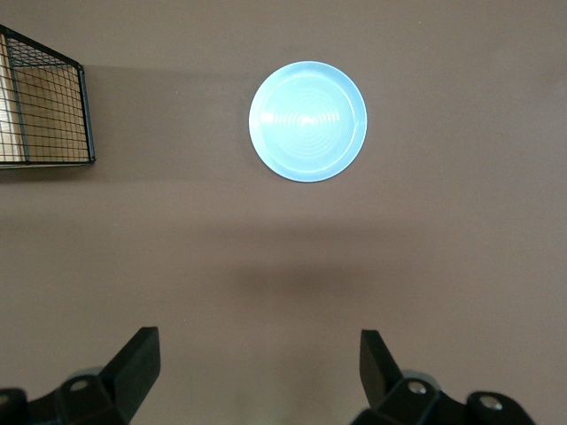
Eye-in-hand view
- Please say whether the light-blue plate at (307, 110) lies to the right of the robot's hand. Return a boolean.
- True
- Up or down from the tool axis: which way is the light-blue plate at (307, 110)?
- In the end effector's frame, the vertical direction toward the light-blue plate at (307, 110) is up.
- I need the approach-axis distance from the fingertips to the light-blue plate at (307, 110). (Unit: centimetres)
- For the fingertips to be even with the light-blue plate at (307, 110), the arm must advance 40.6 cm.
